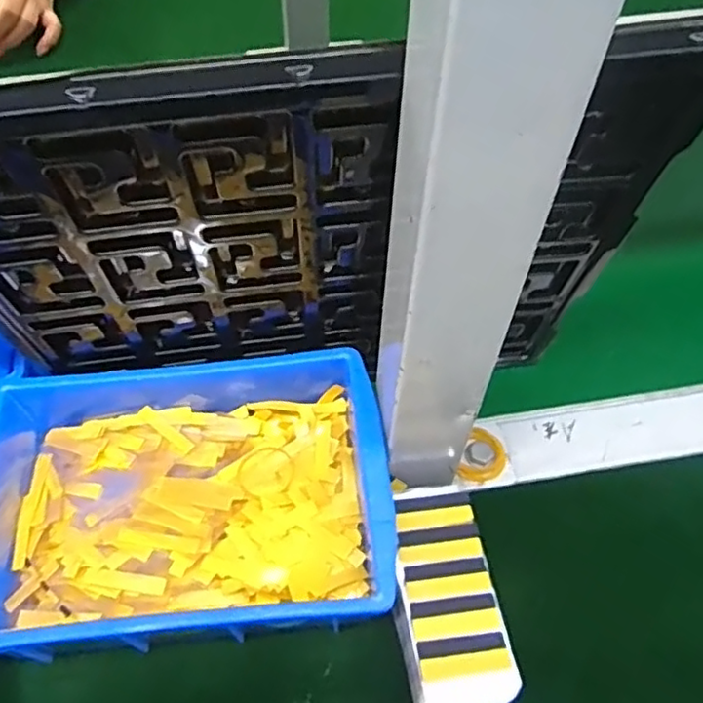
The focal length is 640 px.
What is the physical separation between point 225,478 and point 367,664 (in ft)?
0.38

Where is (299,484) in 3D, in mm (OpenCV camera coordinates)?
(-27, 69, 333)

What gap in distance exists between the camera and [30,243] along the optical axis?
24.5cm

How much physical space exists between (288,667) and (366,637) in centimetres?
4.1

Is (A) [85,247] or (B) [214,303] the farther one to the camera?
(B) [214,303]

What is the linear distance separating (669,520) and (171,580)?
0.894 feet

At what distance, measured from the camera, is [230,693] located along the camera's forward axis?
0.31 metres

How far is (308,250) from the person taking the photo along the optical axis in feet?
0.90

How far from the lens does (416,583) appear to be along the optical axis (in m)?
0.30

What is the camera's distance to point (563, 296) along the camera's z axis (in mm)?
345

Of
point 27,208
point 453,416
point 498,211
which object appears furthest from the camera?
point 453,416

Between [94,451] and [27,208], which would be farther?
[94,451]

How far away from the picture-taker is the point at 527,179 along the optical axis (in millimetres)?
180

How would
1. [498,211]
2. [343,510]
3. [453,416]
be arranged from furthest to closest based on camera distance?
[343,510]
[453,416]
[498,211]

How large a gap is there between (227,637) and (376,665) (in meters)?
0.07

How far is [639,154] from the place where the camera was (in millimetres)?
248

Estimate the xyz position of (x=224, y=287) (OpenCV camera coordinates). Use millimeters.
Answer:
(-59, -30, 291)

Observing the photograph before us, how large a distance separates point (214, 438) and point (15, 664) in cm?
14.6

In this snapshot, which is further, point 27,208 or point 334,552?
point 334,552

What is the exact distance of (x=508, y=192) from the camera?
0.18 metres

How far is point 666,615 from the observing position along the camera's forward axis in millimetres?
337

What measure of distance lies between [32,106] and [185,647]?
25.7 cm

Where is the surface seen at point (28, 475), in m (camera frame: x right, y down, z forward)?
(-0.177, 0.068, 0.344)
